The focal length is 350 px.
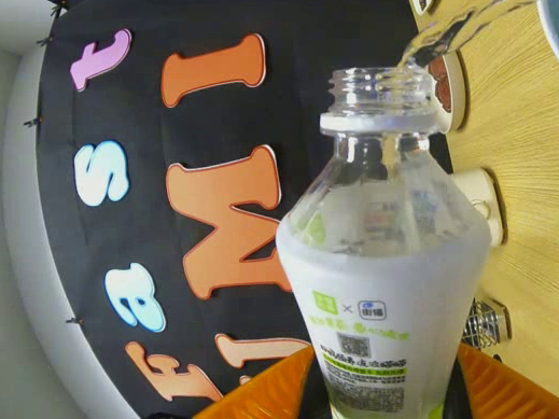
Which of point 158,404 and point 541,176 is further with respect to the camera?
point 158,404

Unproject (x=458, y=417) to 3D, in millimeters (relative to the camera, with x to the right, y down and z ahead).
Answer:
(47, 74, 79)

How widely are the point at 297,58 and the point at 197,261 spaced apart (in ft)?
1.99

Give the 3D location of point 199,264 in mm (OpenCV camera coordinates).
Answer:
(-206, 154, 867)

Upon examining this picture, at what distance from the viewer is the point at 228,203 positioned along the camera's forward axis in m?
0.83

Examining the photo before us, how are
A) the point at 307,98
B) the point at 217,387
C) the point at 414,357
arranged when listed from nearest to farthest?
the point at 414,357 < the point at 307,98 < the point at 217,387

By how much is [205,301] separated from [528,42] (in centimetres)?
89.1

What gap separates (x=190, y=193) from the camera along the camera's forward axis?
2.820 feet

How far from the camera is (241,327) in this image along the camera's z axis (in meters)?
0.85

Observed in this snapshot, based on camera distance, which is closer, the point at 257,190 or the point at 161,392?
the point at 257,190

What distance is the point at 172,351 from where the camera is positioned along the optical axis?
0.94 metres

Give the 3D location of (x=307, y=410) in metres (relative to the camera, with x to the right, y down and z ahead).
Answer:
(0.003, 0.074, 0.097)

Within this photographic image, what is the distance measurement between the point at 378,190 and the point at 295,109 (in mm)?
735

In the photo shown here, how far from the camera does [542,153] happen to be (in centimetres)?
28.2

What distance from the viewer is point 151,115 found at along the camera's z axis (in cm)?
89.8

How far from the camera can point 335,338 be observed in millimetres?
92

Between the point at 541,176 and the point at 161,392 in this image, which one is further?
the point at 161,392

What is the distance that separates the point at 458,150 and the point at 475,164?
89 mm

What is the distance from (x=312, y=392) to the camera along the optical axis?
11.0 cm

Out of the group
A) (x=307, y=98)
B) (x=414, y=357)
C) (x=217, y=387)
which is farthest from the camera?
(x=217, y=387)

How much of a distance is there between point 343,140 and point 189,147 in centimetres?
82.7

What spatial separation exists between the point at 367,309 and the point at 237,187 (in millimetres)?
753

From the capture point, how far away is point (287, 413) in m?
0.10
